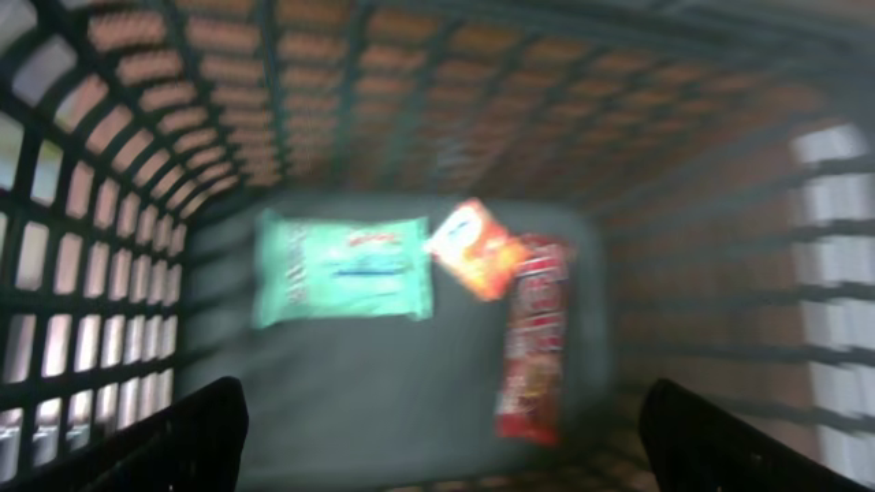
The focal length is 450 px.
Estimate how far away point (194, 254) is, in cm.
32.8
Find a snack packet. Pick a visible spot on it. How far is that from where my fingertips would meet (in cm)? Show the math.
Where the fingertips would meet: pixel (436, 403), depth ~ 9.5 cm
Snack packet: pixel (539, 301), depth ~ 39.0 cm
Forward = object depth - fingertip depth = 39.0 - 9.5 = 29.5 cm
Right of the fingertips ~ 8.7 cm
Down from the fingertips ~ 1.4 cm
Distance = sqrt(forward**2 + right**2 + down**2) = sqrt(29.5**2 + 8.7**2 + 1.4**2) = 30.8 cm
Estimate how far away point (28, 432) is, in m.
0.184
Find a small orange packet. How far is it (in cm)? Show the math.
Pixel: (472, 245)
Edge pixels: (445, 218), (510, 281)
Size in the image = sqrt((510 - 445)**2 + (281 - 218)**2) = 91 px
Physical size ~ 7.8 cm
Depth = focal length * physical size / size in the image = 450 * 7.8 / 91 = 38.6 cm
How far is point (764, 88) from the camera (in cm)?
22.1
